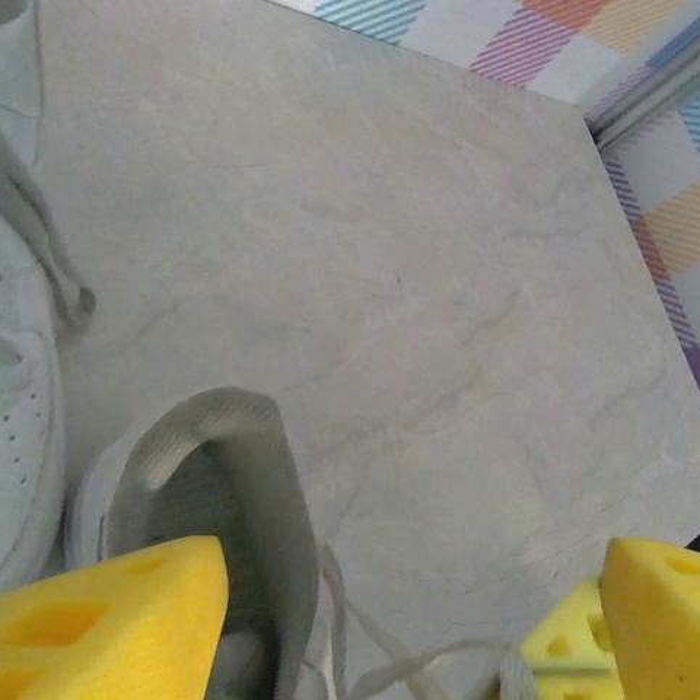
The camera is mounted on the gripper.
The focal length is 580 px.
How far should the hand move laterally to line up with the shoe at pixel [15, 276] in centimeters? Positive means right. -13.6
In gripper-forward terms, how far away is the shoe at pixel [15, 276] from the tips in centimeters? 11.9
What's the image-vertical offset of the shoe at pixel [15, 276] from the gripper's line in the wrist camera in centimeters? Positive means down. -1.0
